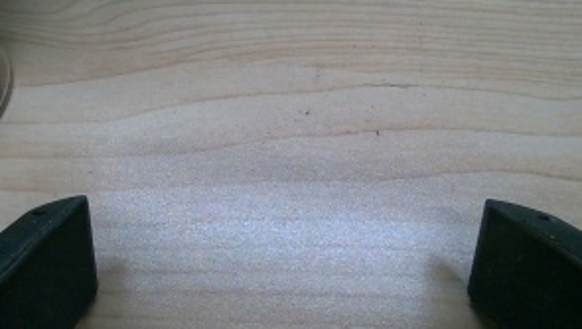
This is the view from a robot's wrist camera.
1. Estimate depth: the spot at x=109, y=150. Round it. Write numbers in words.
Fifteen centimetres.
2. Tell me the distance between the camera and the spot at x=547, y=259. Round it. Write numbers in words.
Eight centimetres.
3. Estimate the distance between the camera and the spot at x=48, y=22. Round it. Write numbers in words.
Nineteen centimetres.
4. Camera-wise, the spot at x=6, y=87 or the spot at x=188, y=243, which is closer?
The spot at x=188, y=243.
5. Give the depth of the spot at x=486, y=170 relative to the camera. Round it. Write numbers in words.
Sixteen centimetres.
6. What's the depth to the spot at x=379, y=172? Round it. Write numbers in words.
Sixteen centimetres.
